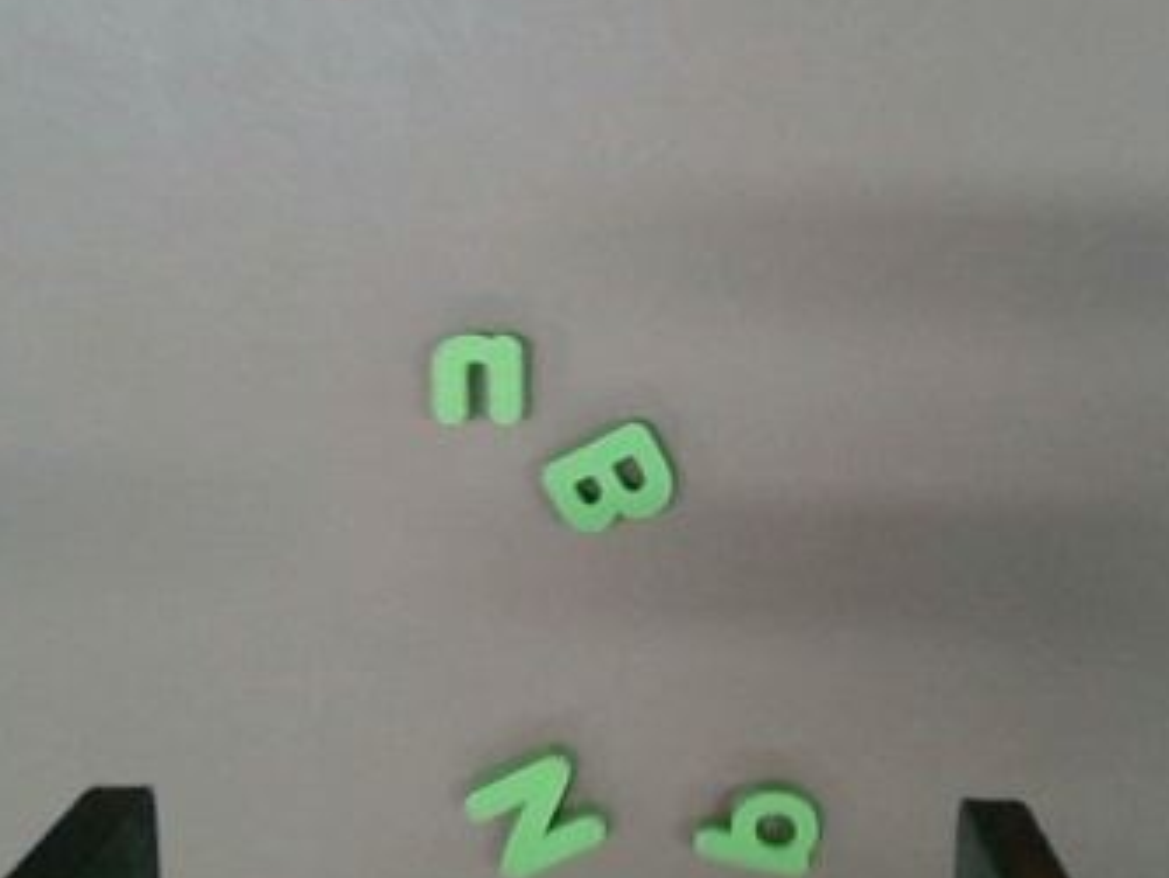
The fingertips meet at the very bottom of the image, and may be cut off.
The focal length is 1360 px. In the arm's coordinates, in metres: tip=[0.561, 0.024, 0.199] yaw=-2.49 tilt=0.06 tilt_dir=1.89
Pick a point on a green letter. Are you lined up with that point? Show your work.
Green letter: pixel (614, 477)
Going straight down, the gripper lands at: (621, 475)
Offset right in the image: about -0.002 m
Offset up in the image: about -0.001 m
Image right, in the arm's axes = (cos(yaw), sin(yaw)) = (cos(-2.49), sin(-2.49)) = (-0.795, -0.606)
Image up, in the arm's axes = (-sin(yaw), cos(yaw)) = (0.606, -0.795)
Move = offset right * image right + offset up * image up = -0.002 * (-0.795, -0.606) + (-0.001) * (0.606, -0.795) = (0.001, 0.002) m
Target = tip + move = (0.561, 0.024) + (0.001, 0.002) = (0.562, 0.026) m
Length of the move = sqrt(0.001^2 + 0.002^2) = 0.002 m
Lined up (within 0.02 m)? 0.002 < 0.02, so yes
